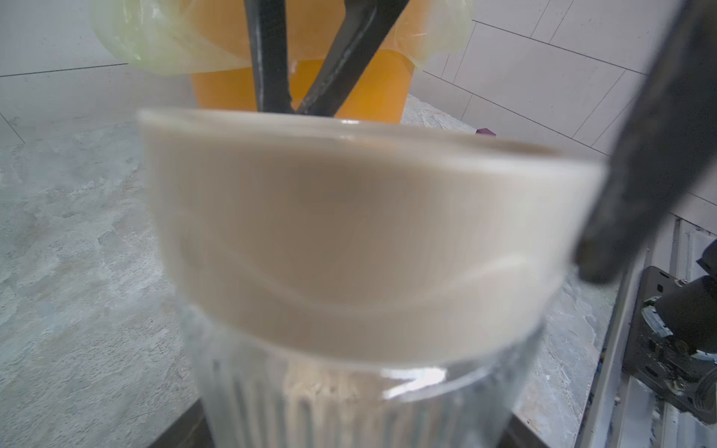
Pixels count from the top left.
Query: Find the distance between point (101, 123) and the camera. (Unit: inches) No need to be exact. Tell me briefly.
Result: The camera sees point (101, 123) at a depth of 17 inches.
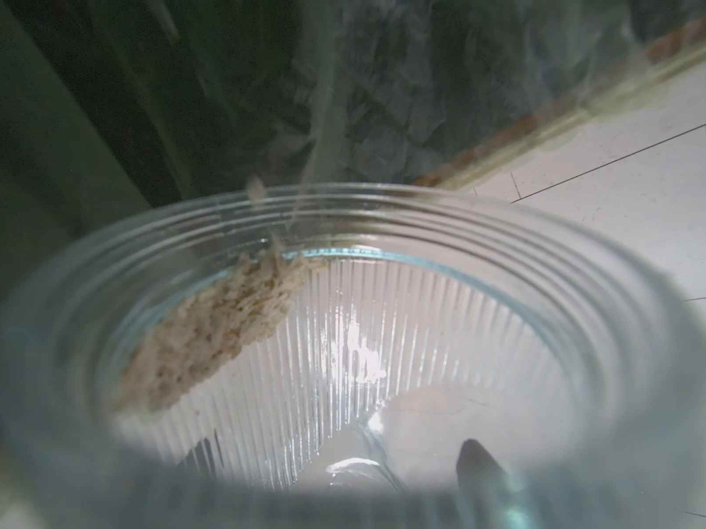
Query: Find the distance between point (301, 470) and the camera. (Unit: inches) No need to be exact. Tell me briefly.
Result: The camera sees point (301, 470) at a depth of 5 inches.
